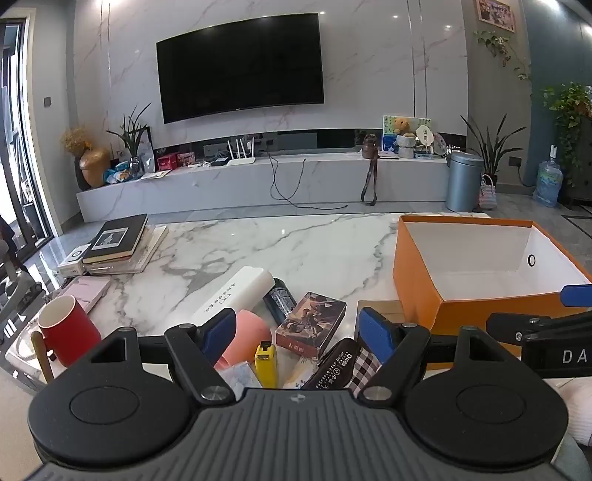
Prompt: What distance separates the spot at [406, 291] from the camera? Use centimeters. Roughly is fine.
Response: 37 cm.

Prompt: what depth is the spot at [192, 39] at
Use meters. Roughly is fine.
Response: 1.46 m.

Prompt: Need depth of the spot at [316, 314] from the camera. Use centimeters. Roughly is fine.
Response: 33 cm.

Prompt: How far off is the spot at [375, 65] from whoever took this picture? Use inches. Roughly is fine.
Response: 63 in.

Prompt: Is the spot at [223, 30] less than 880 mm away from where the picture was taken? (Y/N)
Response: N.

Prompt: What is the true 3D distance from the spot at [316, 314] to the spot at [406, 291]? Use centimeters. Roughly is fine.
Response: 14 cm.

